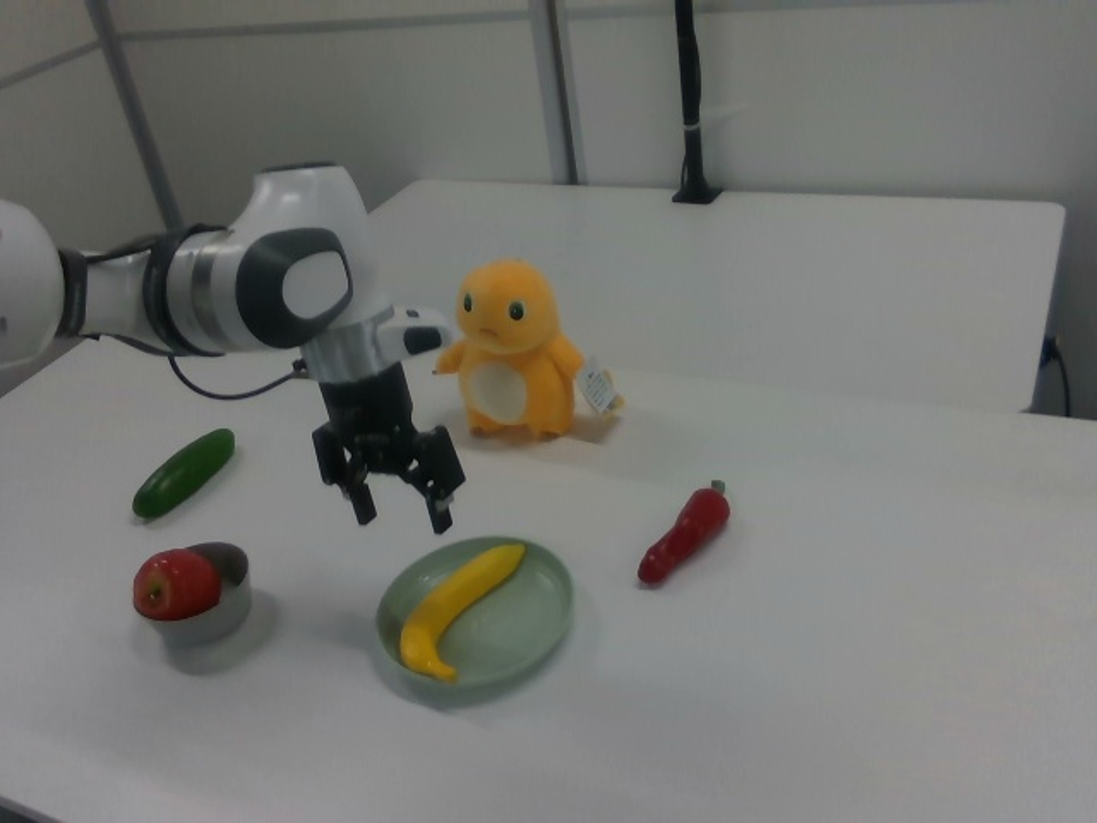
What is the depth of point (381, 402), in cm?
89.8
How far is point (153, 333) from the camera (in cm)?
81.2
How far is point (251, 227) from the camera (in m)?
0.782
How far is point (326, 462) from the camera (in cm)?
98.0
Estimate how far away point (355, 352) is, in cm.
86.9
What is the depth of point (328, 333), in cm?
86.0
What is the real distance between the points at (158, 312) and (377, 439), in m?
0.223
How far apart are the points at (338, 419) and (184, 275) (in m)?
0.190
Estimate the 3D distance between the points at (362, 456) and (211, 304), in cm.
22.5
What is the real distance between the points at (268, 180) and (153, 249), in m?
0.104
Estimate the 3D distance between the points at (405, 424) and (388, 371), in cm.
4.9
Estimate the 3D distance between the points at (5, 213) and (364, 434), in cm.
37.1
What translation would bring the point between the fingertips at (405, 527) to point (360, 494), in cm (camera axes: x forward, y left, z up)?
0.9, 4.4, 3.0
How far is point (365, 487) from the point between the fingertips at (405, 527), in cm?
5.6
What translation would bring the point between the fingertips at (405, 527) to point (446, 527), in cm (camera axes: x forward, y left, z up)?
-3.8, -4.3, 0.4
